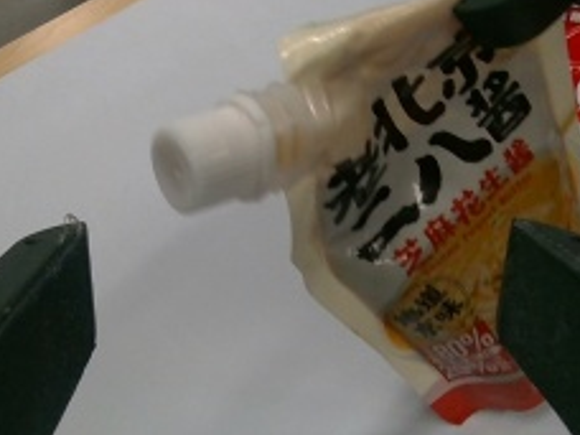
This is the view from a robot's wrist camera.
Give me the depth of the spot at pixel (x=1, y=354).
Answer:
Around 0.06 meters.
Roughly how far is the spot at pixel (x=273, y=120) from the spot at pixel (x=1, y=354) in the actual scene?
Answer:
approx 0.08 meters
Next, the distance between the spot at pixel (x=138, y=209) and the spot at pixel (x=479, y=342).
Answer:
About 0.19 meters apart.
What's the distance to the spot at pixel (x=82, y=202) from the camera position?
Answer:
I'd say 0.30 meters.
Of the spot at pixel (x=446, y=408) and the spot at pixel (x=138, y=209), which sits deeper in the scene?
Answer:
The more distant is the spot at pixel (x=138, y=209).
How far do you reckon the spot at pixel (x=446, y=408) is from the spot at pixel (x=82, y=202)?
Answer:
Estimated: 0.21 meters.
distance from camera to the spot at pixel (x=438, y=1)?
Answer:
About 0.13 meters from the camera.
